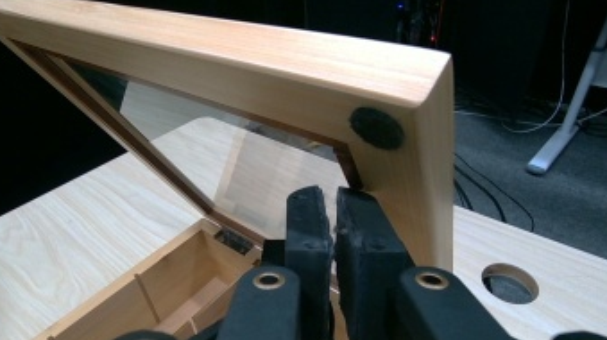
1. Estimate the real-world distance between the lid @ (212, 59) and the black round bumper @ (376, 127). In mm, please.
Approx. 42 millimeters
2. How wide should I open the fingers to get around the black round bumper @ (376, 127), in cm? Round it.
Approx. 1 centimeter
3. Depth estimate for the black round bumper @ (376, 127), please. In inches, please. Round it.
Approx. 3 inches
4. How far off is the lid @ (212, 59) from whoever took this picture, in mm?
Approx. 91 millimeters
